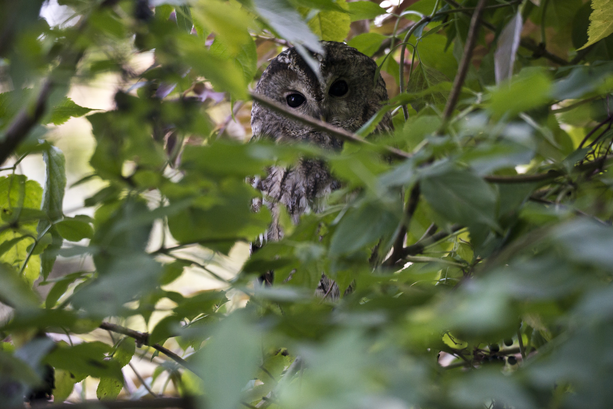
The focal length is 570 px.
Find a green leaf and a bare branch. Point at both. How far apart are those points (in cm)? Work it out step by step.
Green leaf: pixel (52, 202), depth: about 58.0 cm
Bare branch: pixel (144, 341), depth: about 53.6 cm
Gap in the image plane: about 16.9 cm
Depth gap = 58.0 - 53.6 = 4.4 cm
Distance = sqrt(gap in the image plane^2 + depth gap^2) = sqrt(16.9^2 + 4.4^2) = 17.5 cm
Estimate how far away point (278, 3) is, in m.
0.41
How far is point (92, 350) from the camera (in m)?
0.41
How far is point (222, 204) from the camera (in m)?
0.39
